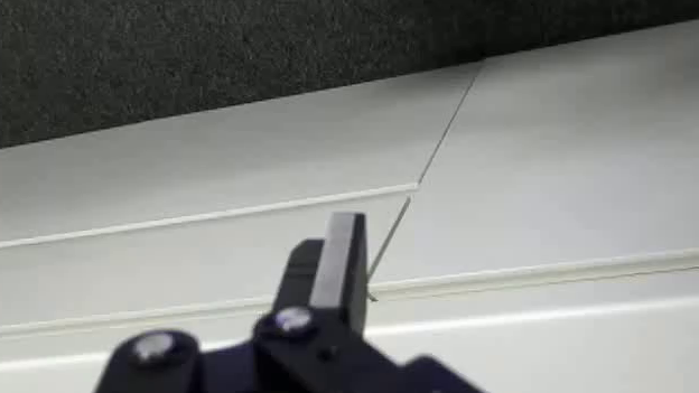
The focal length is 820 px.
camera to the surface at x=247, y=317 distance pls
Answer in cm. Round it. Tell me briefly. About 52 cm.
Depth estimate for the surface at x=437, y=376, please. Answer in cm. Round it. Tell me briefly. Looks like 10 cm.
How far away from the viewer does the surface at x=355, y=37 sit? Answer in cm. Round it. Tell me briefly. 129 cm or so.
How far back from the lens is the surface at x=122, y=44? Answer in cm. Round it. Tell me briefly. 140 cm, roughly.
Say which is more distant from the camera: the surface at x=380, y=125 or the surface at x=314, y=29. Tell me briefly. The surface at x=314, y=29 is further.
Estimate the distance from the camera to the surface at x=322, y=366. Answer in cm. Round it. Tell me briefly. It's roughly 11 cm from the lens.
I'd like to know the distance between the surface at x=355, y=37 and the surface at x=380, y=125. Answer in cm. Round it. Tell me briefly. Around 39 cm.
